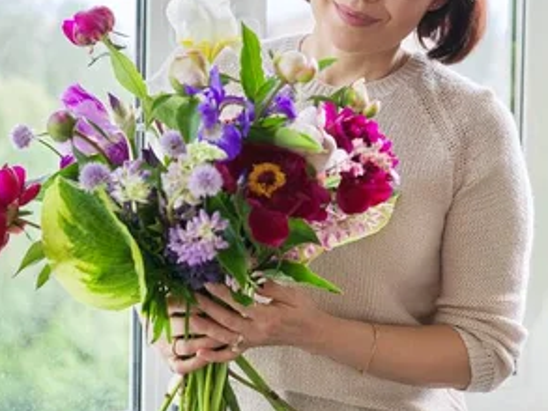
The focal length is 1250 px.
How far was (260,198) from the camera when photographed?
1236 millimetres

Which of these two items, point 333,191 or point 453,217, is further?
point 453,217

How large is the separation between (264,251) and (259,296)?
136 millimetres

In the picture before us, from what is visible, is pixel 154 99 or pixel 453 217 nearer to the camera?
pixel 154 99

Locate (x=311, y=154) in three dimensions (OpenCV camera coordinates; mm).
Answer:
(37, -51, 1236)

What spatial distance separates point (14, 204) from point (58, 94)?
57cm

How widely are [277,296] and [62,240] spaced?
0.29m

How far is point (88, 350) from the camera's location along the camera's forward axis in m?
1.92

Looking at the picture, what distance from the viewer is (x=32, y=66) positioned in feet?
6.03

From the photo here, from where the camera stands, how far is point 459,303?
161 centimetres

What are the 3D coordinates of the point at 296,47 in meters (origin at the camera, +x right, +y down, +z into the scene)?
(0.03, -0.22, 1.74)

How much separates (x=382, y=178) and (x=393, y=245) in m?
0.35

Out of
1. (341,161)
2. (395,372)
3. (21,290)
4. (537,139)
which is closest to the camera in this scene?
(341,161)

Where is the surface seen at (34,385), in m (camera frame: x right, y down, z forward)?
(-0.35, 0.27, 1.88)

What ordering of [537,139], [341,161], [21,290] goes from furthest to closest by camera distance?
[537,139] → [21,290] → [341,161]

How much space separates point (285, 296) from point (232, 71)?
38cm

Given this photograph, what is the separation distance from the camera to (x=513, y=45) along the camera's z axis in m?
2.26

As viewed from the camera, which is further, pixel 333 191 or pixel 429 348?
pixel 429 348

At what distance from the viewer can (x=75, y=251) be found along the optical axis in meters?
1.26

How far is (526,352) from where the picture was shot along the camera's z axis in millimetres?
2265

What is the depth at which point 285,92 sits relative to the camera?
1330 mm

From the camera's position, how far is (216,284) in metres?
1.34

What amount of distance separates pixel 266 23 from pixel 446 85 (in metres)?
0.39
